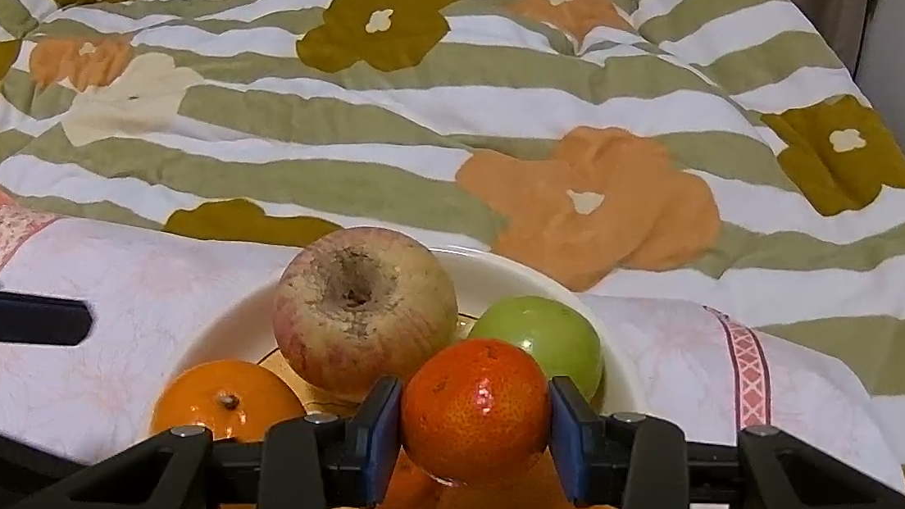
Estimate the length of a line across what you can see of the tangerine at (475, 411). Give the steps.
Real span: about 3.2 cm
Opposite edges: (475, 339), (475, 484)
Apparent span = 484 - 339 = 145 px
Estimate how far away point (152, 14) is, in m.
1.096
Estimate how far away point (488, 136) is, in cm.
72.1
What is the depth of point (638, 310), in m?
0.306
